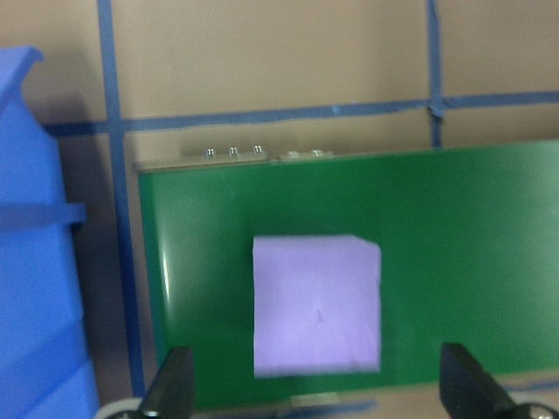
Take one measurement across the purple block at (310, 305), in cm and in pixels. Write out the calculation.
Physical span ≈ 7.2 cm
Edges: (254, 306), (380, 305)
Span in pixels = sqrt((380 - 254)^2 + (306 - 305)^2) = 126 px
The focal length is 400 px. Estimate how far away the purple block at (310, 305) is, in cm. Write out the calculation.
Distance = focal length * physical span / span in pixels = 400 * 7.2 / 126 = 22.9 cm
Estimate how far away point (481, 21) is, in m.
0.312
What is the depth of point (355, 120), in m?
0.312
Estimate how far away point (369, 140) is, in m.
0.314
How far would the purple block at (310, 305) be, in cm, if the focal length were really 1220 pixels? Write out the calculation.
Distance = focal length * physical span / span in pixels = 1220 * 7.2 / 126 = 69.7 cm
